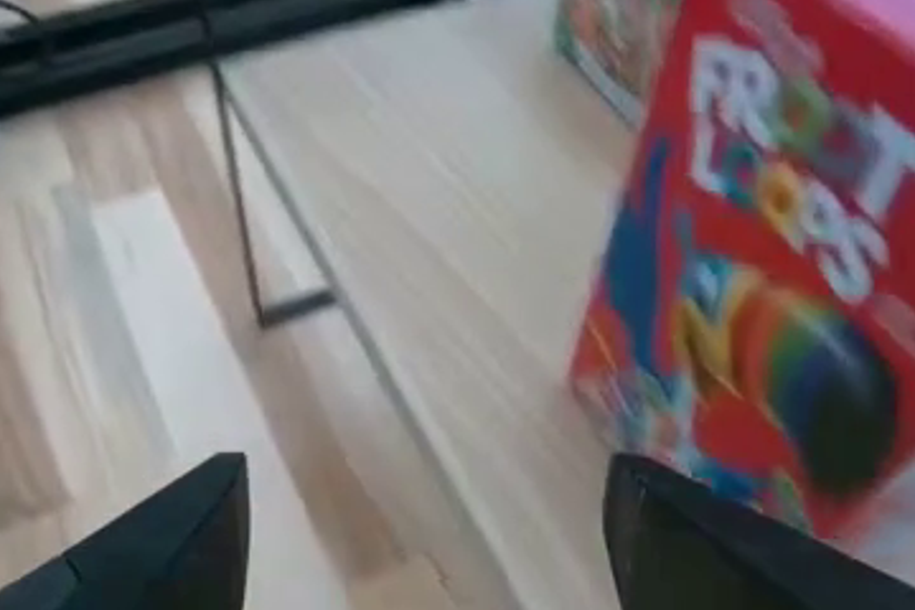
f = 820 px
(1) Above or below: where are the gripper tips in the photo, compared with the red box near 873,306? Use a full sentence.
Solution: The gripper tips appear below the red box near 873,306 in the photo.
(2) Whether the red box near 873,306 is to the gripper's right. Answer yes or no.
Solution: Yes.
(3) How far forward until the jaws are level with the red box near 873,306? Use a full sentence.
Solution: Measured along the approach axis, the fingertips are short of the red box near 873,306 by 15 mm.
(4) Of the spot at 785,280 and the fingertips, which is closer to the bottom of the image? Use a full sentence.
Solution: The fingertips are nearer the bottom of the image than the spot at 785,280.
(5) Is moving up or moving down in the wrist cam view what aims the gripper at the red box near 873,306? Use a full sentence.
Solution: To face the red box near 873,306 head-on, the arm should shift in its camera frame up.
